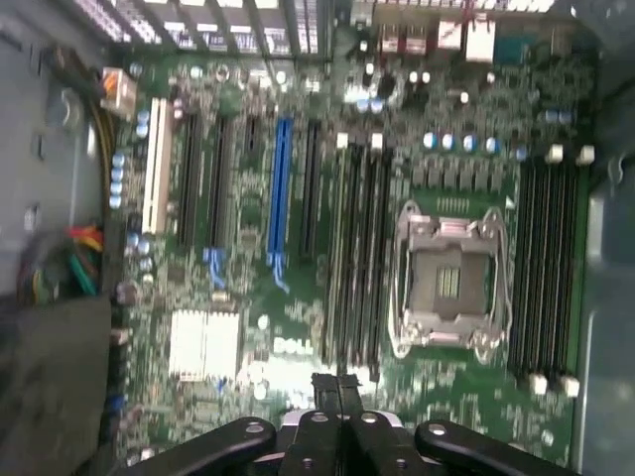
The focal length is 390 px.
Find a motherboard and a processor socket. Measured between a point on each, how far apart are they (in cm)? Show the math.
Motherboard: at (367, 213), depth ≈ 26.1 cm
Processor socket: at (448, 293), depth ≈ 25.8 cm
Difference across the image ≈ 7.5 cm
Depth difference = 26.1 - 25.8 = 0.3 cm
Straight-line distance = √(difference across the image² + depth difference²) = √(7.5² + 0.3²) = 7.5 cm
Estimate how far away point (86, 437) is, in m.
0.225
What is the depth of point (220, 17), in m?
0.221
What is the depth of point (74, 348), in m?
0.207
